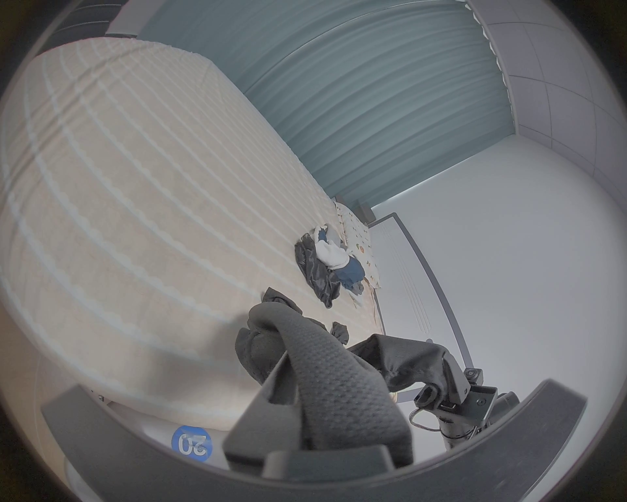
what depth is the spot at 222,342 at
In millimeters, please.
About 240 millimeters
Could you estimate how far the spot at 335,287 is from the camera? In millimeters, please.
About 579 millimeters
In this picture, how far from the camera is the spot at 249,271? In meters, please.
About 0.363 meters
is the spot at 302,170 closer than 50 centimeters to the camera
No
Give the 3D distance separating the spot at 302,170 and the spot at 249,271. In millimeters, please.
About 974 millimeters
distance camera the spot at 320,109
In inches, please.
About 47.5 inches
